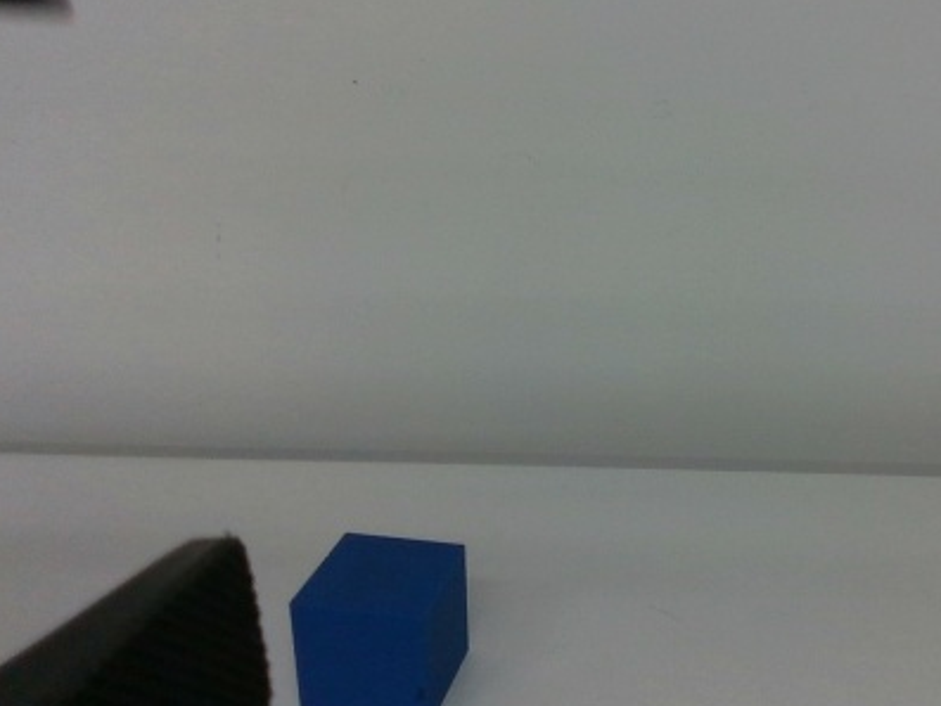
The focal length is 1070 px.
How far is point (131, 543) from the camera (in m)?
0.525
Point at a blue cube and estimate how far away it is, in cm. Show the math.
Pixel: (382, 600)
Endpoints: (293, 622), (465, 639)
Size in pixels = √((465 − 293)² + (639 − 622)²) = 173 px
Actual size ≈ 7.0 cm
Distance = focal length × actual size / size in pixels = 1070 × 7.0 / 173 = 43.3 cm
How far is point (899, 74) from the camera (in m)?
0.570
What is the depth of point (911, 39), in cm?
56.3
